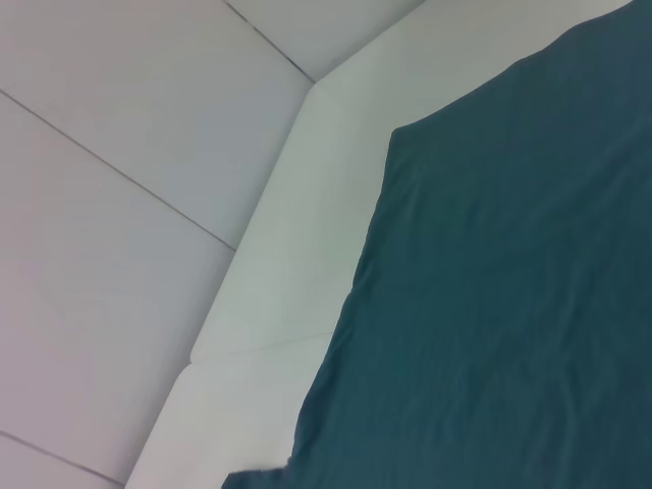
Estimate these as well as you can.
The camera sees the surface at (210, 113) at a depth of 1022 millimetres.
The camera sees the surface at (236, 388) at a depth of 724 millimetres.
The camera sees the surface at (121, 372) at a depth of 856 millimetres.
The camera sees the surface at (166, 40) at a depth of 988 millimetres.
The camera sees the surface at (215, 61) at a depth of 1040 millimetres.
